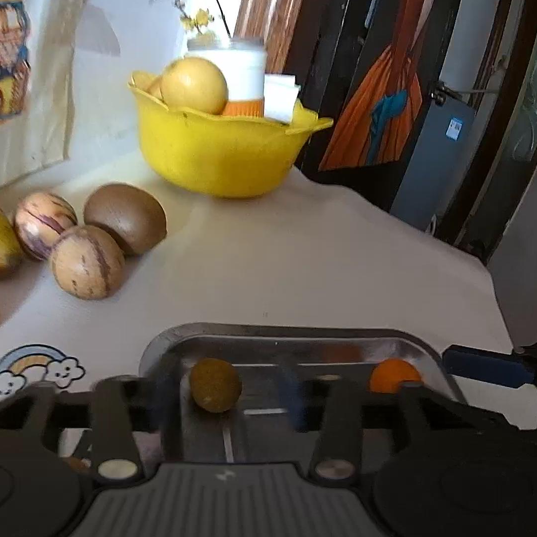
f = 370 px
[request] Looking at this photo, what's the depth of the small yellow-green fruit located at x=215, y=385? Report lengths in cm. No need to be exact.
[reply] The small yellow-green fruit located at x=215, y=385 has a depth from the camera of 17 cm.
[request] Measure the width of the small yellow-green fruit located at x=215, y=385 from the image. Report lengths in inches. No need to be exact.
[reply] The width across the small yellow-green fruit located at x=215, y=385 works out to 1 in.
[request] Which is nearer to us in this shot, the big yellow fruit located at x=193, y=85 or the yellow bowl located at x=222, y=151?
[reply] When the big yellow fruit located at x=193, y=85 and the yellow bowl located at x=222, y=151 are compared by distance to the camera, the closer is the big yellow fruit.
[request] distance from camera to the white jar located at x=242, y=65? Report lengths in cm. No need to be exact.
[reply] Looking through the camera, the white jar located at x=242, y=65 is about 30 cm away.
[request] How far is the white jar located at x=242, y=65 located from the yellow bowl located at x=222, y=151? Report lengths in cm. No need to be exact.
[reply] Taking depth into account, the white jar located at x=242, y=65 and the yellow bowl located at x=222, y=151 are 9 cm apart.
